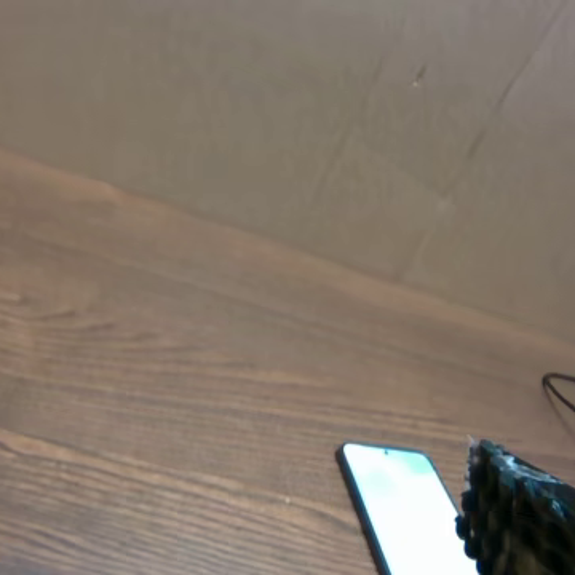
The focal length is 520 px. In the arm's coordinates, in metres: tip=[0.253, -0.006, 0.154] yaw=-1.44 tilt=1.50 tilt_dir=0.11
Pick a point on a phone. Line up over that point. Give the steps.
Phone: pixel (404, 503)
Going straight down, the gripper lands: below the image
Error right in the image: about 0.183 m
Error up in the image: about 0.153 m
Image right, in the arm's axes = (cos(yaw), sin(yaw)) = (cos(-1.44), sin(-1.44)) = (0.130, -0.991)
Image up, in the arm's axes = (-sin(yaw), cos(yaw)) = (0.991, 0.130)
Move = error right * image right + error up * image up = 0.183 * (0.130, -0.991) + 0.153 * (0.991, 0.130) = (0.175, -0.161) m
Target = tip + move = (0.253, -0.006) + (0.175, -0.161) = (0.428, -0.167) m
Distance to move = sqrt(0.175^2 + (-0.161)^2) = 0.238 m
Lined up before moving (within 0.02 m)? 0.238 >= 0.02, so no
